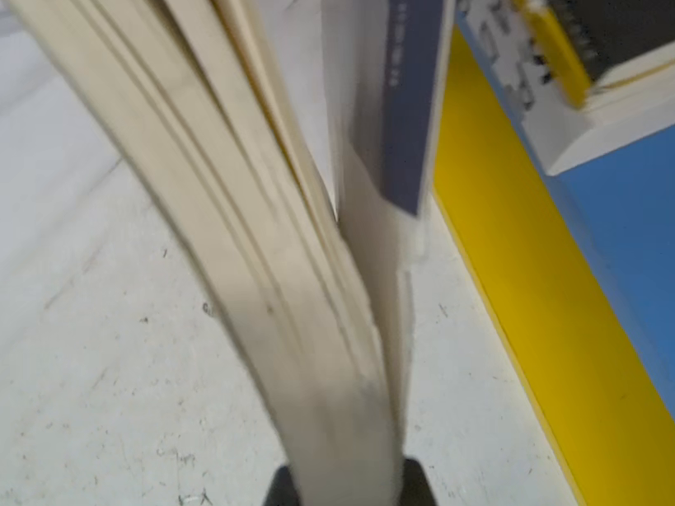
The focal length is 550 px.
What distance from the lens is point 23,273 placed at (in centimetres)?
33.5

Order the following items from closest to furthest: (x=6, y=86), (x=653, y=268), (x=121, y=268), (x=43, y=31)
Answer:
(x=43, y=31) → (x=653, y=268) → (x=121, y=268) → (x=6, y=86)

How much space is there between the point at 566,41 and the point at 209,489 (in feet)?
0.879

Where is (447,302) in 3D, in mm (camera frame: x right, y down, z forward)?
(65, 25, 335)

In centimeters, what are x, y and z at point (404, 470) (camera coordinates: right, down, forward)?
(1.0, 2.9, 8.7)

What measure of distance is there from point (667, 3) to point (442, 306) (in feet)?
0.700

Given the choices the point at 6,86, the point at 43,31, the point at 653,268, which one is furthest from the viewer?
the point at 6,86

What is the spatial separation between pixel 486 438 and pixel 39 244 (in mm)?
280

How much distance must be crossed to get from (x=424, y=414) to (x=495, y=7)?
8.30 inches

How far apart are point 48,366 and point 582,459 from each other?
29.6 centimetres

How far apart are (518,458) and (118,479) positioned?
0.700 ft

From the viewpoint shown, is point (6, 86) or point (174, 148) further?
point (6, 86)

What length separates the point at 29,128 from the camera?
0.357 m

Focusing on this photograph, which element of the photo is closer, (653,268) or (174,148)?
(174,148)

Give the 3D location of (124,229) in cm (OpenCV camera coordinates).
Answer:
(-13.0, -1.5, 34.1)

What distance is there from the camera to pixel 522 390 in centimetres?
32.4

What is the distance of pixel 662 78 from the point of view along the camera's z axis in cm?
15.6

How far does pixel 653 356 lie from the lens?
0.629ft

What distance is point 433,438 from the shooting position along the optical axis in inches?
12.51

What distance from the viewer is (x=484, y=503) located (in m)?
0.311

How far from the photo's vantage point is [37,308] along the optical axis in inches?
13.03

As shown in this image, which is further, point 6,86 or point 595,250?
point 6,86

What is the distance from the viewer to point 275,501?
3.42 inches
